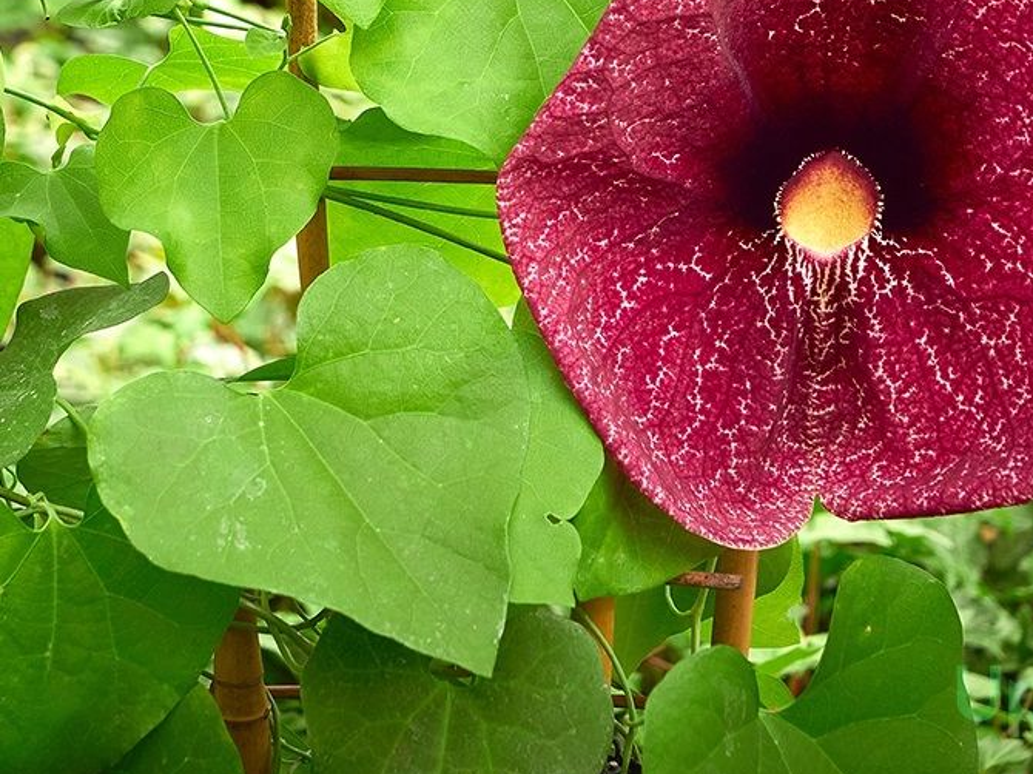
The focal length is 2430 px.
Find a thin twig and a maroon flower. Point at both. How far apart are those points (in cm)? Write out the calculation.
Thin twig: pixel (410, 222), depth ≈ 68.2 cm
Maroon flower: pixel (831, 199), depth ≈ 65.2 cm
Difference across the image ≈ 11.6 cm
Depth difference = 68.2 - 65.2 = 3.0 cm
Straight-line distance = √(difference across the image² + depth difference²) = √(11.6² + 3.0²) = 12.0 cm
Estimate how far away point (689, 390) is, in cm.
63.7
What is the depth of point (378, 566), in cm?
57.8
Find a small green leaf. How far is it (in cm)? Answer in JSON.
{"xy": [343, 460], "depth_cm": 59.7}
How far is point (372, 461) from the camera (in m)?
0.598
